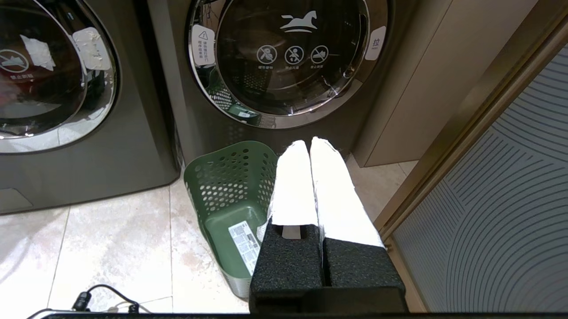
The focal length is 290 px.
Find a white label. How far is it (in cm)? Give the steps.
Pixel: (377, 34)
Endpoints: (372, 60), (379, 27)
Apparent size = sqrt((379 - 372)**2 + (60 - 27)**2) = 34 px
Physical size ~ 8.7 cm
Depth = focal length * physical size / apparent size = 290 * 8.7 / 34 = 74.2 cm
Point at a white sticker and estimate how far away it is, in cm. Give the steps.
Pixel: (202, 33)
Endpoints: (202, 26), (203, 64)
Apparent size = sqrt((203 - 202)**2 + (64 - 26)**2) = 38 px
Physical size ~ 9.1 cm
Depth = focal length * physical size / apparent size = 290 * 9.1 / 38 = 69.4 cm
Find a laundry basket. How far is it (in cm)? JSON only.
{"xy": [229, 176], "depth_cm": 93.9}
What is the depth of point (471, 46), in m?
0.810
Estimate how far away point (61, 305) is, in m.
0.807
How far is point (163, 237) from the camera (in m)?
0.969
